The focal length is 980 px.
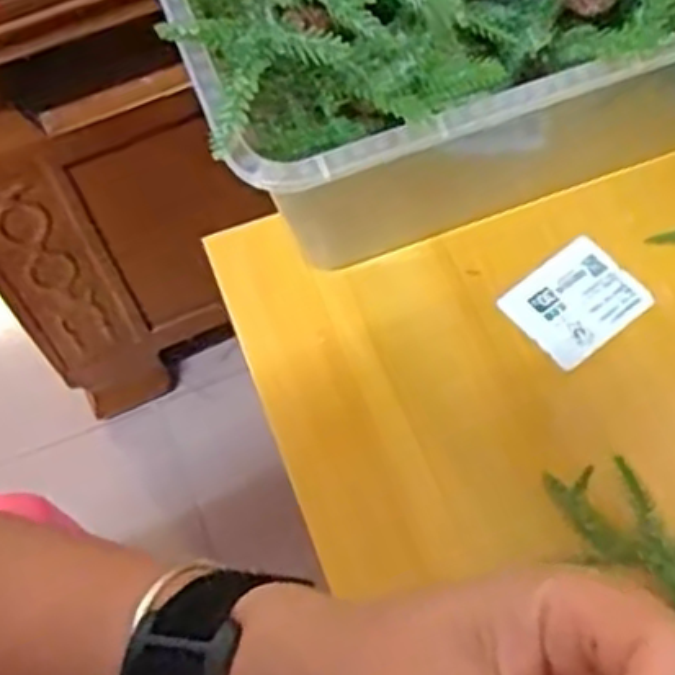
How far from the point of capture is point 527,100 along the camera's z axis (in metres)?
0.340

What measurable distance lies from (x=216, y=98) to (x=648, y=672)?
0.240m

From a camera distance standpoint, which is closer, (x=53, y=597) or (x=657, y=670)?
(x=657, y=670)

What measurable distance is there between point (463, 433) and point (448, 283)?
2.93 inches

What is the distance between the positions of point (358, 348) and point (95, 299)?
448mm

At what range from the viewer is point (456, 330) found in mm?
454

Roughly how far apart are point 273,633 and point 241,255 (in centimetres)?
25.0

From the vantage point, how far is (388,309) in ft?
1.514

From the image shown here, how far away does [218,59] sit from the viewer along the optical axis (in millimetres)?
352

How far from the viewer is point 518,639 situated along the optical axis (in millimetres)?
211

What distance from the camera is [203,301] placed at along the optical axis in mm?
903

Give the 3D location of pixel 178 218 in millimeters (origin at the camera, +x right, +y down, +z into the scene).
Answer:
(-125, -95, 799)

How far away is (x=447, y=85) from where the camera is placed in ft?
1.087

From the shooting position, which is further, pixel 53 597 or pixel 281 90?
pixel 281 90

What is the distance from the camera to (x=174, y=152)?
0.738 m

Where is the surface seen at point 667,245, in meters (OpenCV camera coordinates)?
(0.161, -0.045, 0.465)

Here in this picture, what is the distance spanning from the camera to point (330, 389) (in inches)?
17.98

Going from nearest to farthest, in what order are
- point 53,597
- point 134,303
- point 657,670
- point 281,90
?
1. point 657,670
2. point 53,597
3. point 281,90
4. point 134,303

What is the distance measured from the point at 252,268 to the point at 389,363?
81mm

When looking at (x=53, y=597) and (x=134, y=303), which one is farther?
(x=134, y=303)

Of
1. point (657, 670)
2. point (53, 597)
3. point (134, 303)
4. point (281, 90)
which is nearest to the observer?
point (657, 670)

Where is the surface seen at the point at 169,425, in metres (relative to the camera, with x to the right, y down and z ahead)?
(-0.172, 0.091, 1.025)

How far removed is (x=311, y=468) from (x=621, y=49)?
0.741ft
